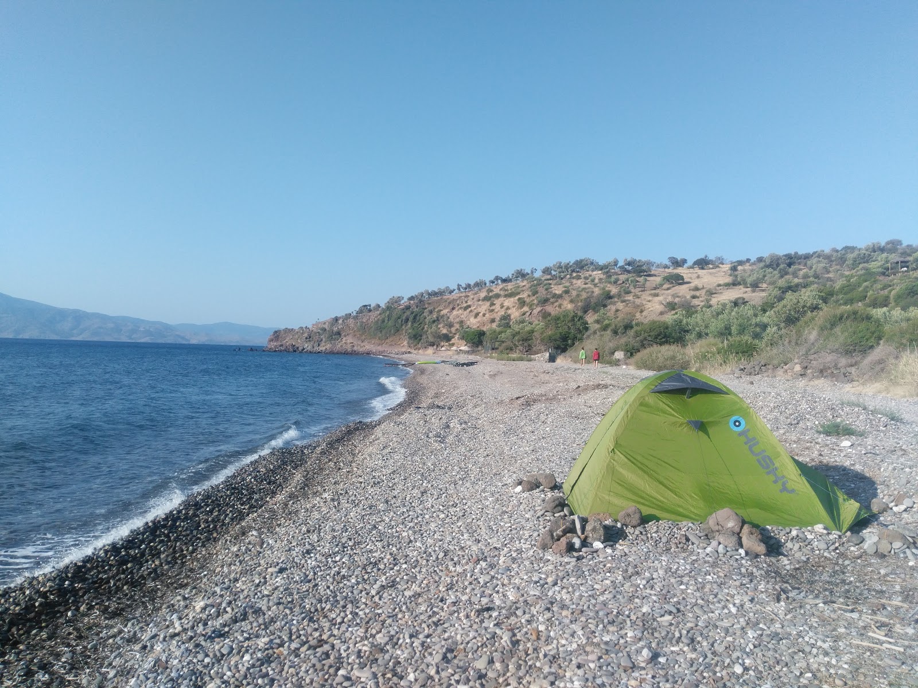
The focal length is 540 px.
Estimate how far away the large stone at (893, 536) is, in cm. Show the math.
Endpoints: (878, 532), (906, 541)
True size ≈ 33.9 cm
Size in the image = sqrt((906 - 878)^2 + (541 - 532)^2) = 29 px
Distance = focal length * true size / size in the image = 540 * 33.9 / 29 = 631.2 cm
